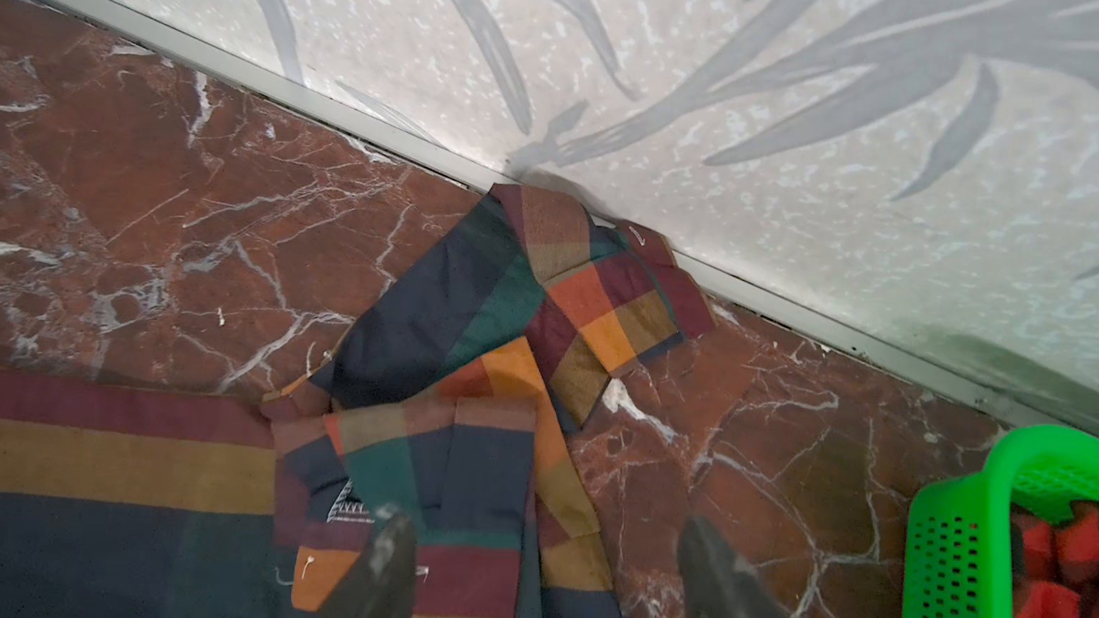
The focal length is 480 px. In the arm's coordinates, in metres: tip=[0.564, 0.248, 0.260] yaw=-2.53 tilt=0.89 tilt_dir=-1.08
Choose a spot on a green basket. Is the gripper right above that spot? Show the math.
Green basket: at (1049, 465)
Spot straight below the gripper: (485, 505)
Offset right in the picture ~ 0.357 m
Offset up in the picture ~ 0.018 m
Picture right, in the arm's axes = (cos(yaw), sin(yaw)) = (cos(-2.53), sin(-2.53)) = (-0.819, -0.574)
Picture up, in the arm's axes = (-sin(yaw), cos(yaw)) = (0.574, -0.819)
Move = offset right * picture right + offset up * picture up = 0.357 * (-0.819, -0.574) + 0.018 * (0.574, -0.819) = (-0.282, -0.220) m
New position = tip + move = (0.564, 0.248) + (-0.282, -0.220) = (0.282, 0.028) m
Length of the move = sqrt((-0.282)**2 + (-0.220)**2) = 0.358 m
Lined up (within 0.02 m)? 0.358 >= 0.02, so no
